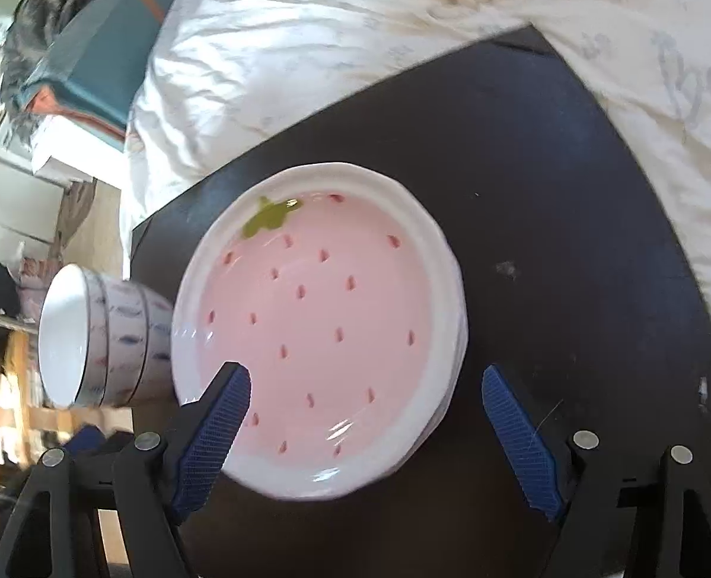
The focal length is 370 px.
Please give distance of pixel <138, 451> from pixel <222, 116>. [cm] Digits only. 39.7
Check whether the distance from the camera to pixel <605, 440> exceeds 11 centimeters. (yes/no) yes
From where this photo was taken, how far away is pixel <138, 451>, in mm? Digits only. 68
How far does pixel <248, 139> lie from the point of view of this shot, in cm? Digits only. 33.2
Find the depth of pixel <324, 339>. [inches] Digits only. 8.6
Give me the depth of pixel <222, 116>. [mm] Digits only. 369
